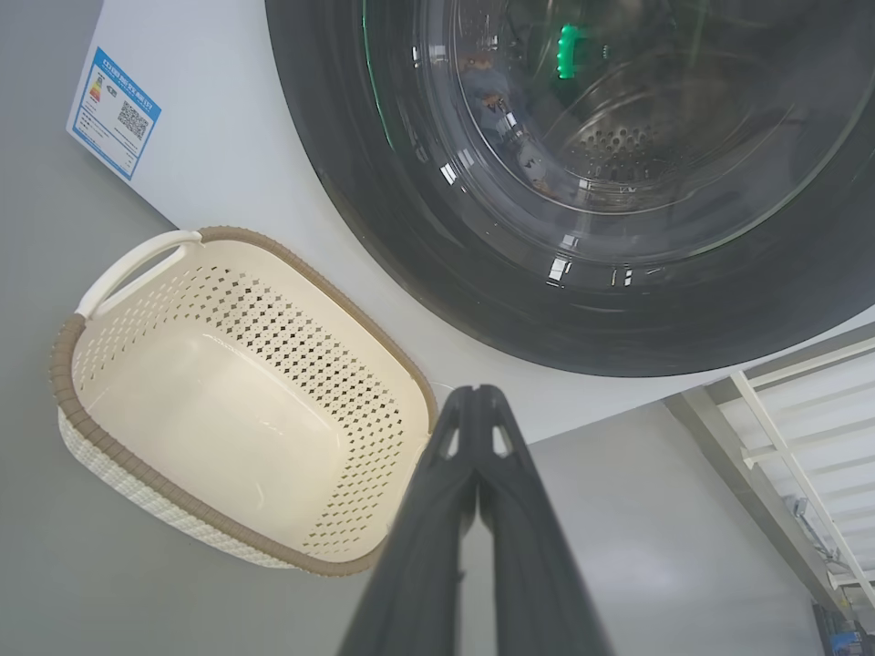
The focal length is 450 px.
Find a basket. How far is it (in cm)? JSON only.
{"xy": [248, 406], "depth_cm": 43.5}
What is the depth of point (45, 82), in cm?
39.5
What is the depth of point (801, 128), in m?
0.284
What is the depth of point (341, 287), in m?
0.446
